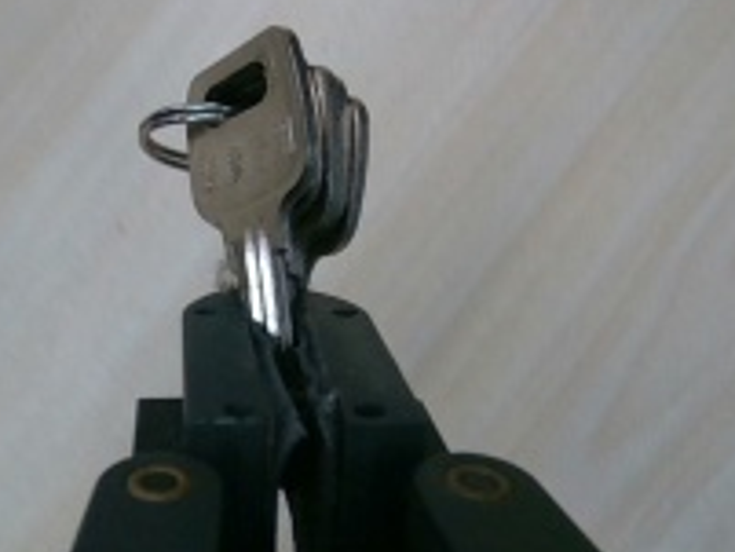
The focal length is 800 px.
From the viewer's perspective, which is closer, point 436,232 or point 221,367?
point 221,367

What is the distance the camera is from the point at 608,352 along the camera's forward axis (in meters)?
0.195

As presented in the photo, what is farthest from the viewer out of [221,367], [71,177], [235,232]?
[71,177]

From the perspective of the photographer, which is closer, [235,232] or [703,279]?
[235,232]

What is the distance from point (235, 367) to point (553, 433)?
0.118 meters

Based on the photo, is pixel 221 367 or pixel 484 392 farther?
pixel 484 392

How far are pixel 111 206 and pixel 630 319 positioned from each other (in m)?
0.125

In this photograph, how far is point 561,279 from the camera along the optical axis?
196 mm

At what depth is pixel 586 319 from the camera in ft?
0.642

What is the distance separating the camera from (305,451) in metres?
0.089

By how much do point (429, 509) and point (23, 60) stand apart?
171mm

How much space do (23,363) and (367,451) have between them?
0.437 ft

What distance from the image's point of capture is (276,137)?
0.111m

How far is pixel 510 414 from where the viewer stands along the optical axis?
7.55 inches

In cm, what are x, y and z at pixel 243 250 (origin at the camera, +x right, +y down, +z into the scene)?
(-1.9, -0.4, 11.7)

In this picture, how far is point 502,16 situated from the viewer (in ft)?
0.665

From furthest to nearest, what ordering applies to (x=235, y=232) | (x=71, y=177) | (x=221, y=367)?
(x=71, y=177)
(x=235, y=232)
(x=221, y=367)

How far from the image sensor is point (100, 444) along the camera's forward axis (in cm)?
18.3

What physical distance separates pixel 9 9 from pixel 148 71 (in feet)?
0.136

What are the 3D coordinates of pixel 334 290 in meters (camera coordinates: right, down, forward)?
(-0.008, 0.004, 0.192)

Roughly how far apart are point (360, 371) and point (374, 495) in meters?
0.016

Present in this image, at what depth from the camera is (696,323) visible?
0.197m

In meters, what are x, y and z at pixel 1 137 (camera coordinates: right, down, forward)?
(-0.093, -0.036, 0.190)
